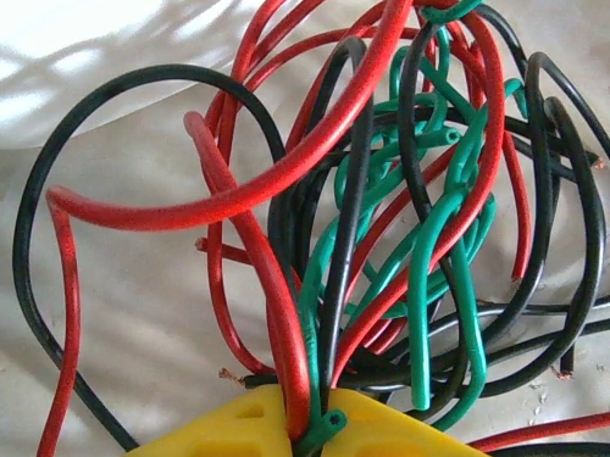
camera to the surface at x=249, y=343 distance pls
13.1 cm.
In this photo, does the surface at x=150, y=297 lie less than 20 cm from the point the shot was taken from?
Yes.
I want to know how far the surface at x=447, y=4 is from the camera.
11.6 cm.
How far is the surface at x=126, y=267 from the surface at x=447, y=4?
10.8 cm.
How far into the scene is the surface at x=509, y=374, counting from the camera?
13.7 cm.
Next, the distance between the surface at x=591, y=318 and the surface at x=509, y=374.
3.4 cm.
